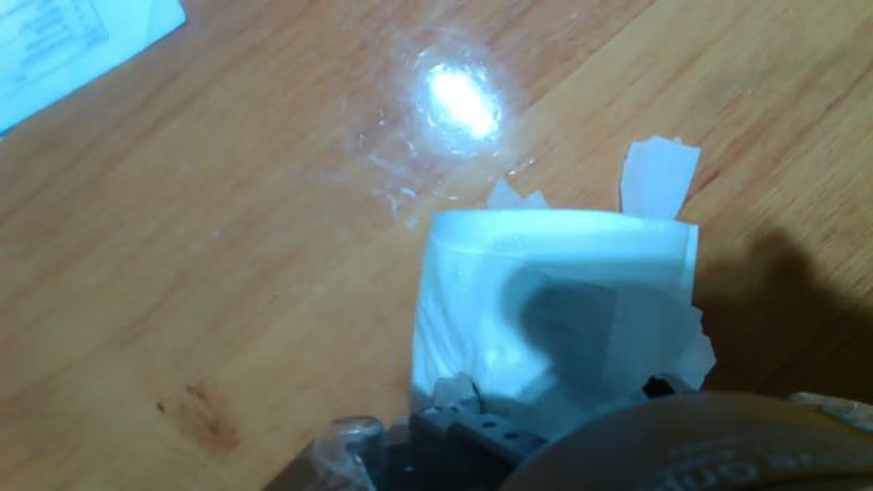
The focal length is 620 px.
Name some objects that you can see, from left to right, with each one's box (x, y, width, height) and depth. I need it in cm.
1. torn white paper piece: [0, 0, 186, 134]; 31.8 cm
2. torn white paper piece: [487, 179, 63, 31]; 31.0 cm
3. torn white paper piece: [621, 136, 79, 84]; 30.5 cm

